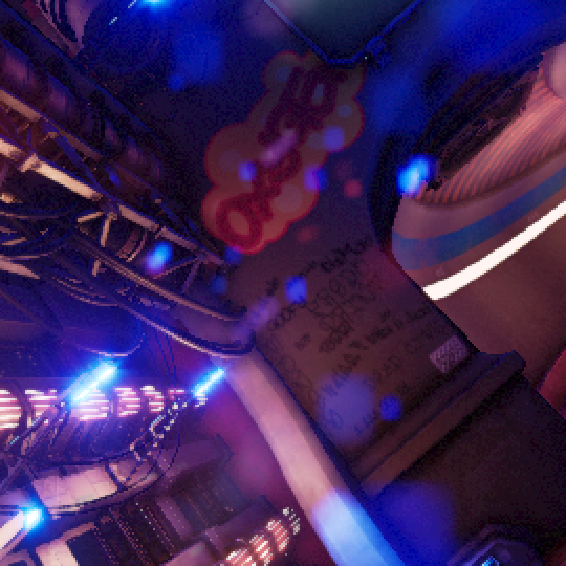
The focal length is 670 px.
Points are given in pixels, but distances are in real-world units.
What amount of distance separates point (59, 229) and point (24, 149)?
206 centimetres

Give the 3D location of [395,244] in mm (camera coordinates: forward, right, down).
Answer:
(29184, 4850, -1829)

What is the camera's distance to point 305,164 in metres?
20.2

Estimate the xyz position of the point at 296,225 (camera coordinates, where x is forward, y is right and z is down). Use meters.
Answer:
(20.01, 0.40, -1.82)

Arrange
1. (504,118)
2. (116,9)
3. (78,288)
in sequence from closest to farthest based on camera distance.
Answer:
(78,288), (116,9), (504,118)

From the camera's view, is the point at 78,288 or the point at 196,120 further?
the point at 196,120

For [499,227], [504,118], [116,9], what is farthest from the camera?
[499,227]

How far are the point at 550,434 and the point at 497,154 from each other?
25.5 m

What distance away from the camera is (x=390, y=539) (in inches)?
647

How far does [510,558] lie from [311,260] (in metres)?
8.96

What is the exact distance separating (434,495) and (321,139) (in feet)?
34.2

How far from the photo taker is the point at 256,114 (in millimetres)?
20753

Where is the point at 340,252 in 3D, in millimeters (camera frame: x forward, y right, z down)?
(19600, 1670, -984)

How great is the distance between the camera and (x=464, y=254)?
135 ft

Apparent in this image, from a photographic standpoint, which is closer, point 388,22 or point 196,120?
point 388,22

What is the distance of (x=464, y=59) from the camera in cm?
2214

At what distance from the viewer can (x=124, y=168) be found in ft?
52.8

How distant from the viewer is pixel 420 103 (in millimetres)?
22281

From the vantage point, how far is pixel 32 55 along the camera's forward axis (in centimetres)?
1285

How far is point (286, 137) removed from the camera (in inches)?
805

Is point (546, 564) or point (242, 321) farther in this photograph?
point (242, 321)

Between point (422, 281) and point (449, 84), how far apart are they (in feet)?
43.2

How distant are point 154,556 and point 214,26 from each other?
15.6m
